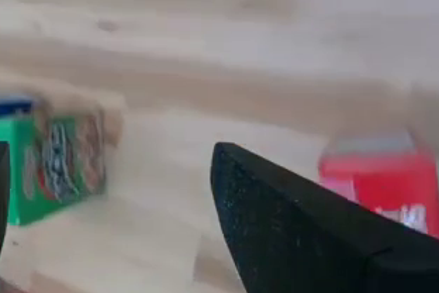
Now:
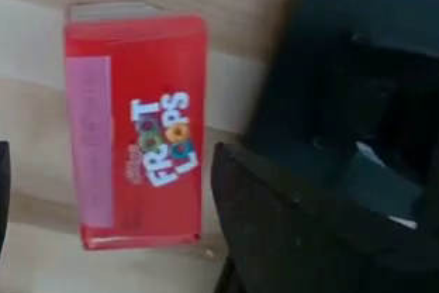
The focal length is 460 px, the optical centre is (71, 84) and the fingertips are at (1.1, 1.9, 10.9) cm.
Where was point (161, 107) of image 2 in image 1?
[401, 213]
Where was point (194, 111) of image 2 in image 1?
[432, 218]
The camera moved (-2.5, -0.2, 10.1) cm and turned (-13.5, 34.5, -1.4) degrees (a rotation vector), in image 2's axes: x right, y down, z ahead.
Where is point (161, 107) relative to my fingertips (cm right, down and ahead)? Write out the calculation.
Same point in image 1: (401, 213)
Lens distortion: small
Without the rotation = (401, 213) rotated by (13.5, -34.5, 1.4) degrees = (74, 89)
Parallax in x = 74 - 161 = -87 px
Pixels from centre = 74 - 71 = 3 px
Depth = (focal length * move right - pixels from centre * move ahead) / parallax = (460 * (-2.5) - 3 * 10.1) / (-87) = (-1150 - 30.3) / (-87) = -1180.3 / (-87) = 13.6 cm
Right of the camera = (x - centre x) * depth / focal length = (161 - 71) * 13.6 / 460 = 2.7 cm
Down from the camera = (y - centre y) * depth / focal length = (107 - 84) * 13.6 / 460 = 0.7 cm
From the fingertips = (right, down, depth) - fingertips = (2.7, 0.7, 13.6) - (1.1, 1.9, 10.9) = (1.6, -1.2, 2.7) cm
Would closing now pinch that exact spot? no
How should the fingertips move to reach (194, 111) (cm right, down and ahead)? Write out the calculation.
Same point in image 1: (432, 218)
Lens distortion: small
Without the rotation = (432, 218) rotated by (13.5, -34.5, 1.4) degrees = (93, 91)
Parallax in x = 93 - 194 = -101 px
Pixels from centre = 93 - 71 = 22 px
Depth = (focal length * move right - pixels from centre * move ahead) / parallax = (460 * (-2.5) - 22 * 10.1) / (-101) = (-1150 - 222.2) / (-101) = -1372.2 / (-101) = 13.6 cm
Right of the camera = (x - centre x) * depth / focal length = (194 - 71) * 13.6 / 460 = 3.6 cm
Down from the camera = (y - centre y) * depth / focal length = (111 - 84) * 13.6 / 460 = 0.8 cm
From the fingertips = (right, down, depth) - fingertips = (3.6, 0.8, 13.6) - (1.1, 1.9, 10.9) = (2.5, -1.1, 2.7) cm
Would closing now pinch that exact spot? no
